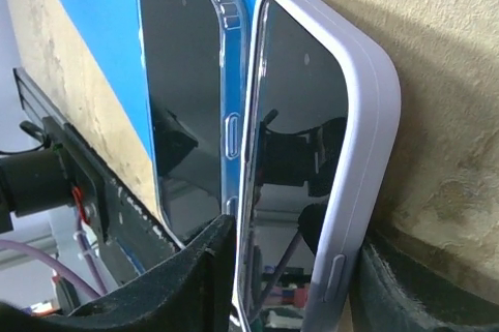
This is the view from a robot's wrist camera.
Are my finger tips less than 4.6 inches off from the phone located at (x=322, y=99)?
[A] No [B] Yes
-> B
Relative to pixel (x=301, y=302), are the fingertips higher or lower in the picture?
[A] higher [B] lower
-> A
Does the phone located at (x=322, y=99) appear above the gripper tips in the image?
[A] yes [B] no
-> A
